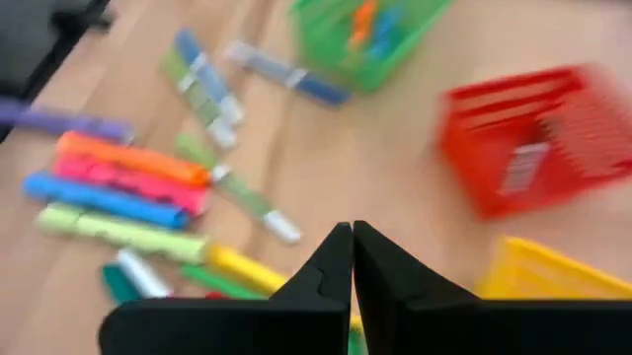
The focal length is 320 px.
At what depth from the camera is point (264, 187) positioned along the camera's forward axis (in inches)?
10.45

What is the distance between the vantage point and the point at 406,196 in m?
0.273

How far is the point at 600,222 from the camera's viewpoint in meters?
0.276

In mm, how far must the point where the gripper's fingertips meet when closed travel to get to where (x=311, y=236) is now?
143

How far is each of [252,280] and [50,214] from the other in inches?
5.91

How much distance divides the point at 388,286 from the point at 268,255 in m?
0.184

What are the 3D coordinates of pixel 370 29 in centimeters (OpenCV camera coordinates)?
(6.1, -16.9, 36.1)

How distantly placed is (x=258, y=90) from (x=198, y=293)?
195 millimetres

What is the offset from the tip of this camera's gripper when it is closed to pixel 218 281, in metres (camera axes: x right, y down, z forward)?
(-0.078, 0.052, 0.109)

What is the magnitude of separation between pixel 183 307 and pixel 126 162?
0.255 m

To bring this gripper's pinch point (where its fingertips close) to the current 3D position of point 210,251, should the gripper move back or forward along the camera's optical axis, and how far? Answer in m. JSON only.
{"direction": "forward", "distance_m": 0.119}

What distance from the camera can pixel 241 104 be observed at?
0.307m

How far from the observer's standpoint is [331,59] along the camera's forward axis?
1.057 feet

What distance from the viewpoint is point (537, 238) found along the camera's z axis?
0.264 m

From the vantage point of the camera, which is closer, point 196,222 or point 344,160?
point 196,222

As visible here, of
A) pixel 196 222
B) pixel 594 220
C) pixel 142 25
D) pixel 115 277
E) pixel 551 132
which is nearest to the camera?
pixel 115 277

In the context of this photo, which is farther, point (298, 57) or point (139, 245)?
point (298, 57)

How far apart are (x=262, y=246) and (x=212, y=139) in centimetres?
10.9

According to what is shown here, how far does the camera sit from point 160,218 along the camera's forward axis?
0.230m

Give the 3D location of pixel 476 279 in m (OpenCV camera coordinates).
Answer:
(0.122, 0.077, 0.243)

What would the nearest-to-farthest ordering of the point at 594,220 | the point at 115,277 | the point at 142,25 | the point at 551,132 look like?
the point at 115,277
the point at 594,220
the point at 551,132
the point at 142,25

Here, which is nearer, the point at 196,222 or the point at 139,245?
the point at 139,245

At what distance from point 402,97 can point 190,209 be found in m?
0.230

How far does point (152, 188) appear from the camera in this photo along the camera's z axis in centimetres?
24.0

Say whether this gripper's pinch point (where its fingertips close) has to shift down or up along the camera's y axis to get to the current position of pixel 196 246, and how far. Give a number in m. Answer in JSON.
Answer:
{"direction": "down", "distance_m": 0.029}

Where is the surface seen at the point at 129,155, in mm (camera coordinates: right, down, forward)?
(-148, -18, 252)

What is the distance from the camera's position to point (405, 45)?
0.943 ft
